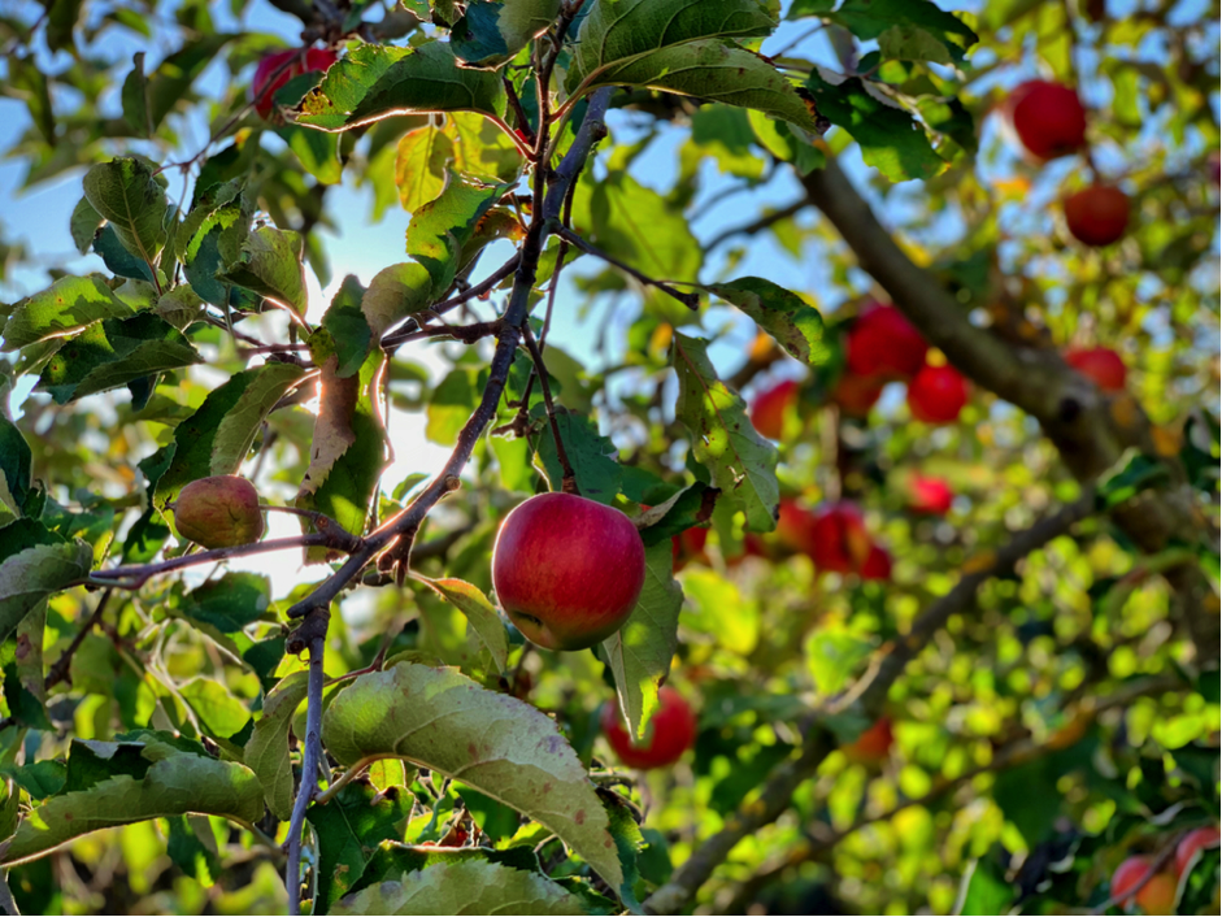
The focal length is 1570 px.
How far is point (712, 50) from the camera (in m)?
0.70
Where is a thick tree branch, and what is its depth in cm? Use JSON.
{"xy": [1034, 394], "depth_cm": 148.5}
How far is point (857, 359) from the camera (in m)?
1.82
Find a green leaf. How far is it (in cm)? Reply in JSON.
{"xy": [475, 748], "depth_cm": 66.0}
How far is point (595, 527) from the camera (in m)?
0.76
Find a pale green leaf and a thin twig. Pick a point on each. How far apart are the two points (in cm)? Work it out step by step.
Pale green leaf: pixel (647, 640), depth ≈ 82.7 cm
Thin twig: pixel (305, 768), depth ≈ 64.9 cm
Difference in the image plane ≈ 14.9 cm
Depth difference = 82.7 - 64.9 = 17.8 cm
Straight-line distance = √(difference in the image plane² + depth difference²) = √(14.9² + 17.8²) = 23.2 cm
